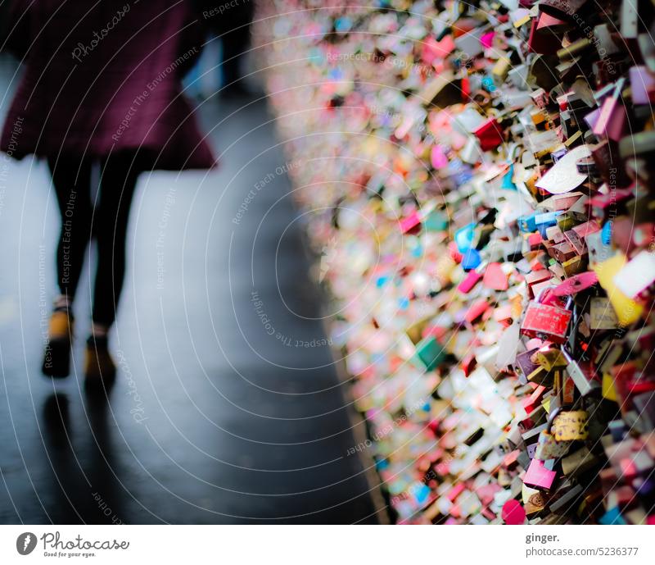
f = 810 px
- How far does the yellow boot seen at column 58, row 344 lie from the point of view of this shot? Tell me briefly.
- Around 2.58 metres.
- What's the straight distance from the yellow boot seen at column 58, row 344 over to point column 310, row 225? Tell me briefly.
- Close to 0.89 metres.
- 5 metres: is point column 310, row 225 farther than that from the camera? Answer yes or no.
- No.
